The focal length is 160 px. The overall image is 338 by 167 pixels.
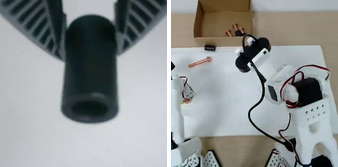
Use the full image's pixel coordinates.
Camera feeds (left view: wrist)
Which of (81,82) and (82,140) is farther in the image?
(82,140)

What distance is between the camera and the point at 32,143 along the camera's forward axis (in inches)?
11.16

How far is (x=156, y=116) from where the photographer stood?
32.0 centimetres

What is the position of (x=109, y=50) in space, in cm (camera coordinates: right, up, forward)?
(1.6, 2.0, 9.8)

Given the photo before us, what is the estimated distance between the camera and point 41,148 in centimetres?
28.6

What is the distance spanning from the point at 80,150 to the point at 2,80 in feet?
0.627

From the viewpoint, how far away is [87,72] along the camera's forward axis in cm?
8.8

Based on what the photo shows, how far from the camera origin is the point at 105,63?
93 mm

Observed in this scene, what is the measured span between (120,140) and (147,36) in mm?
207

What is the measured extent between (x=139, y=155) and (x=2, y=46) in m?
0.327

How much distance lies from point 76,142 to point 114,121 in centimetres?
8.2

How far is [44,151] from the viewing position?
287mm

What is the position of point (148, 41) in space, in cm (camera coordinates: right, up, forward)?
(12.6, 8.1, 31.7)

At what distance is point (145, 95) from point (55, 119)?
179 millimetres

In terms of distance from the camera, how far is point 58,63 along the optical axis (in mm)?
289

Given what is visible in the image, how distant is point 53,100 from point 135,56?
0.180 meters

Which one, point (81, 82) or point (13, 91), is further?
point (13, 91)

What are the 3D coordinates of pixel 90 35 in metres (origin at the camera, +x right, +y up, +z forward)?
(0.004, 0.029, 0.098)

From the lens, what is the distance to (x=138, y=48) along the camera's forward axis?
314mm

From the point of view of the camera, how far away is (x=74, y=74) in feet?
0.297
